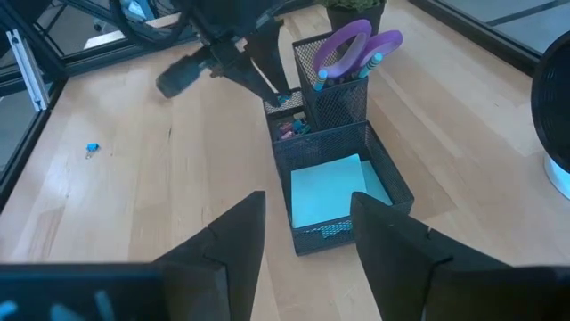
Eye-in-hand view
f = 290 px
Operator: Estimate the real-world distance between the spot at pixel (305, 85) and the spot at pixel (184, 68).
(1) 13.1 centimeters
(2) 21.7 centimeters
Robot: (1)
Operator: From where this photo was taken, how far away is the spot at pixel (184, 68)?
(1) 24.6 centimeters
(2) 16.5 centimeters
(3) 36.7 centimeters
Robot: (1)
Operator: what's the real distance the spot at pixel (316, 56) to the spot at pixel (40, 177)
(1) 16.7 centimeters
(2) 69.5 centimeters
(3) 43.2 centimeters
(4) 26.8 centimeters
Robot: (3)
